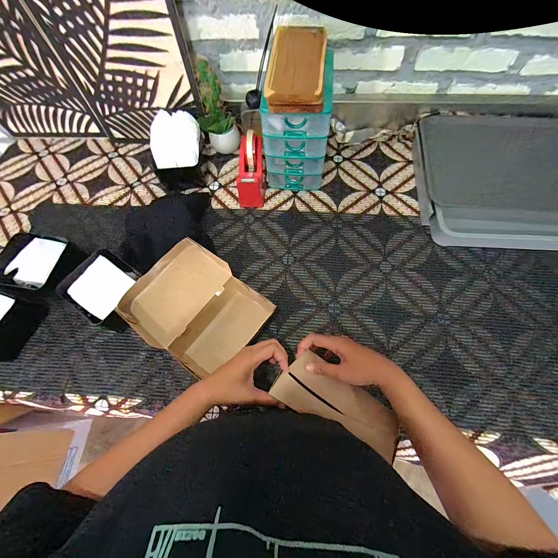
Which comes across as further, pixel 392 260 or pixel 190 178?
pixel 190 178

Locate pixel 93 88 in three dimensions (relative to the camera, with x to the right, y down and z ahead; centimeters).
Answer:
(-45.2, -46.6, 63.1)

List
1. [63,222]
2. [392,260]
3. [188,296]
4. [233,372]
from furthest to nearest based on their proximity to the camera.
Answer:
[63,222] → [392,260] → [188,296] → [233,372]

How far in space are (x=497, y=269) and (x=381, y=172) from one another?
13.42 inches

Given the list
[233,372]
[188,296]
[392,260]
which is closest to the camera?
[233,372]

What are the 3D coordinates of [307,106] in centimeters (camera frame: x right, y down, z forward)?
(5.1, -30.1, 45.1)

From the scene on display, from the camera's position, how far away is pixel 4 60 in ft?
1.94

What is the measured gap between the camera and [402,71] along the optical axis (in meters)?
0.60

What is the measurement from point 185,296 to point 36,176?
24.74 inches

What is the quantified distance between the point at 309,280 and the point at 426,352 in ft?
0.85

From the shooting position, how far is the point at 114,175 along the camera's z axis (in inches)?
27.44

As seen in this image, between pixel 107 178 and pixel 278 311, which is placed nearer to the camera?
pixel 278 311

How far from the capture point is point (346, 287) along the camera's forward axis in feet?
1.78

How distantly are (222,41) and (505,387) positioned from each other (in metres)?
0.90

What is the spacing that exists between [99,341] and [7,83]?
68.5 cm

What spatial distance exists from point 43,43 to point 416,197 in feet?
2.99

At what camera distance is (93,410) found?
0.47 m

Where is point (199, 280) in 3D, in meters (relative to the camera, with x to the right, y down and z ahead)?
(-0.154, 0.003, 0.498)

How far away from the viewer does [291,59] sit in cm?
46.8

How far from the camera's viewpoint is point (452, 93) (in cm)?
62.5

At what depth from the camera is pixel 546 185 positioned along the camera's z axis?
1.881 feet

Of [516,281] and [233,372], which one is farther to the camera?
[516,281]

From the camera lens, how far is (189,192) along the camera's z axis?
2.157 ft
